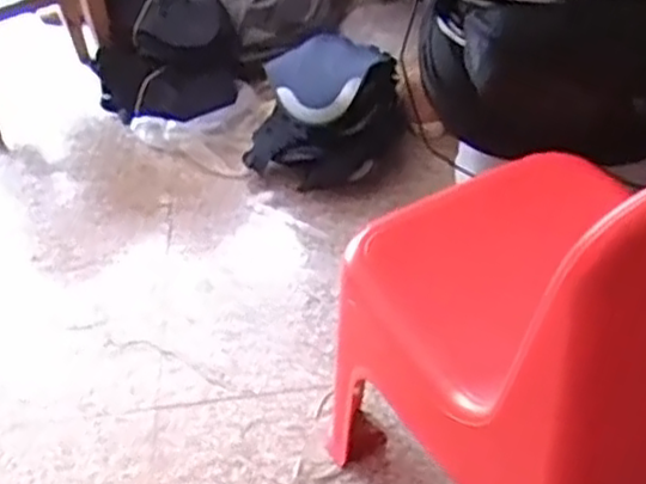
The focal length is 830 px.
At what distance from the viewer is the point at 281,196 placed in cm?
145.6

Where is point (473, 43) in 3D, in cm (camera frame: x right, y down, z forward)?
(18.2, -24.1, 100.6)

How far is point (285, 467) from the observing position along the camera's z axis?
1028 mm

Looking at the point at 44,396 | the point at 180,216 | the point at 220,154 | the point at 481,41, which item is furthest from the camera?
the point at 220,154

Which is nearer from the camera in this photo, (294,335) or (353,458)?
(353,458)

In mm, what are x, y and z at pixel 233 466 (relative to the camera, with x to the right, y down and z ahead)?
(-111, 279, 1039)

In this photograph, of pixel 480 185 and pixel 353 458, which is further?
pixel 353 458

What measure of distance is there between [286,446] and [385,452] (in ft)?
0.407

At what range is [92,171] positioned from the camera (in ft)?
5.271

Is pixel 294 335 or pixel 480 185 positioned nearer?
pixel 480 185

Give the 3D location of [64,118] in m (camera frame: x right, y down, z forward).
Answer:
(-0.656, -0.312, 2.101)

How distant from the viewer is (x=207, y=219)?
4.726ft

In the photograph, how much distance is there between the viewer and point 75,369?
3.845 feet

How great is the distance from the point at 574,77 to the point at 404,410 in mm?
435

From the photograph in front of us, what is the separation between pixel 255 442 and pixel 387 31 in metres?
1.080

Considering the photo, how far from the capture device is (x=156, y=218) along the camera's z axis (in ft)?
4.758

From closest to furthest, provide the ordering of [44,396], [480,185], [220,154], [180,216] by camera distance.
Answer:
[480,185] → [44,396] → [180,216] → [220,154]

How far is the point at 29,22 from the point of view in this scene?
2046mm

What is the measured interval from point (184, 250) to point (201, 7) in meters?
0.639

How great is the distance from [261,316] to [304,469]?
0.280m

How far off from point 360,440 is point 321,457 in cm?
6.7

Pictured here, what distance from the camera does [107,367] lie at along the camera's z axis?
1.173 metres

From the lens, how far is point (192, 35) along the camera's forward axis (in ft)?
5.684
